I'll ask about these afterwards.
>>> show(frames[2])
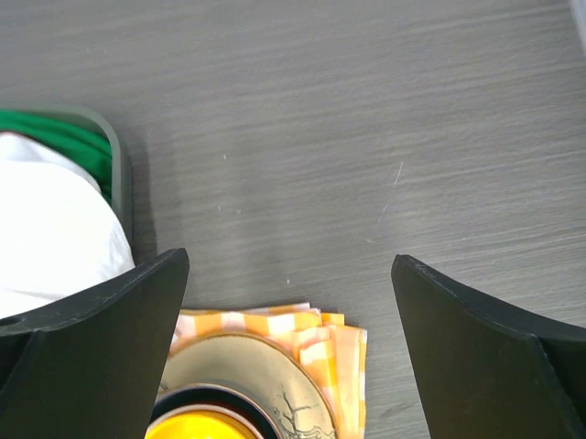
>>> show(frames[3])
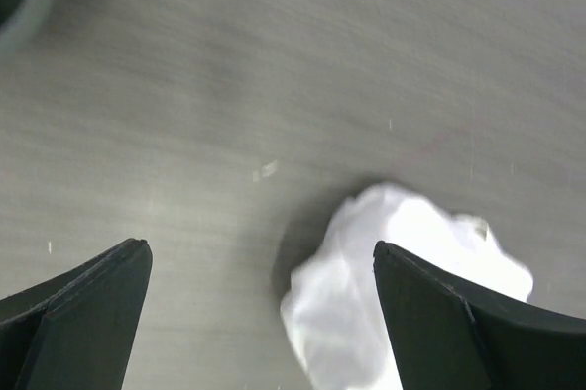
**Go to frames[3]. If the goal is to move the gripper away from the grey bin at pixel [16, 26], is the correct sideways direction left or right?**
right

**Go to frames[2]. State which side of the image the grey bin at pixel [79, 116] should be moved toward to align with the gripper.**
right

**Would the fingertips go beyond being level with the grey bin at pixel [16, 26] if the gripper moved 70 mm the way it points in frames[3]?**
No

